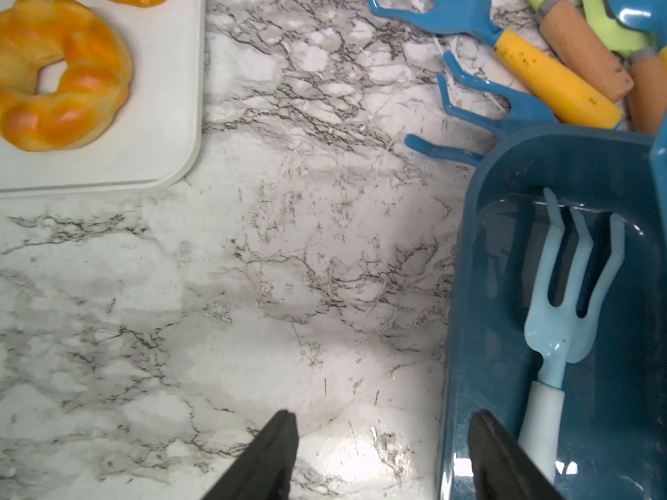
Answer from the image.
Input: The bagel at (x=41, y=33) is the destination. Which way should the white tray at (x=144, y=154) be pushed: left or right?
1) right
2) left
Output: 2
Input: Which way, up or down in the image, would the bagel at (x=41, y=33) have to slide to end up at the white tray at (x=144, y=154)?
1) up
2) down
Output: 2
